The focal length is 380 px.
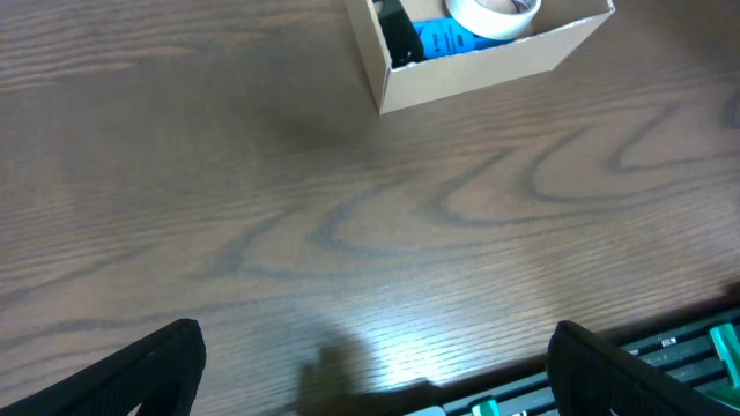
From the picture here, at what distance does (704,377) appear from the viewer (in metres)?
0.335

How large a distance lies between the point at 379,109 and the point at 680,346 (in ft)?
1.148

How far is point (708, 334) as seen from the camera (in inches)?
13.33

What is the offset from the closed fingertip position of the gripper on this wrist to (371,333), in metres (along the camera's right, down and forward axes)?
(0.000, 0.081, 0.250)

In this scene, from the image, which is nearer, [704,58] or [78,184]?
[78,184]

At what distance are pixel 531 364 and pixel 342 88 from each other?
32.1cm

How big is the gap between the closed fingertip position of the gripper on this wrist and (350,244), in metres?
0.261

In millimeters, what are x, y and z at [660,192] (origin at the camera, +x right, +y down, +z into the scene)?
(291, -17, 376)

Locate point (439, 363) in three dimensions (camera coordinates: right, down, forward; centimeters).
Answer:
(6.2, 14.3, 34.5)

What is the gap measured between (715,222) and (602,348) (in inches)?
16.60

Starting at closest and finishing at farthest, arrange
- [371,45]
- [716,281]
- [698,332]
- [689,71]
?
[371,45] < [698,332] < [716,281] < [689,71]

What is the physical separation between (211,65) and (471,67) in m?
0.251

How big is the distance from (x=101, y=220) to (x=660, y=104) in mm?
569

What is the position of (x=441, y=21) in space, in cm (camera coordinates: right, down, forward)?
(6.6, -18.1, 36.0)

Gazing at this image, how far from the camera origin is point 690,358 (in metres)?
0.339

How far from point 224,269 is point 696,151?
48.7 centimetres

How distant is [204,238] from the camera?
349mm

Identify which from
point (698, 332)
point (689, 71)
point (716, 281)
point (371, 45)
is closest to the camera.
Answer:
point (371, 45)

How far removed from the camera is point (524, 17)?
34.8 centimetres

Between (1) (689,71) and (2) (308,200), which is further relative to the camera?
(1) (689,71)

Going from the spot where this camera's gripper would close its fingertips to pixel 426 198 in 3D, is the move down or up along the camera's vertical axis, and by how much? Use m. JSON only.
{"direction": "up", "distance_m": 0.044}

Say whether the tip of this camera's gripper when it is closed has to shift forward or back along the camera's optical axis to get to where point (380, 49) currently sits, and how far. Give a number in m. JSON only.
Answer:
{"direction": "forward", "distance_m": 0.181}

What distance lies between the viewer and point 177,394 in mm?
85

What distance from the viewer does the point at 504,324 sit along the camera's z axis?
0.352 m

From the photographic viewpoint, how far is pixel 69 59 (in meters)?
0.365

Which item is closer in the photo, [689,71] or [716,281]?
[716,281]

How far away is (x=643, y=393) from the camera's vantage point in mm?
63
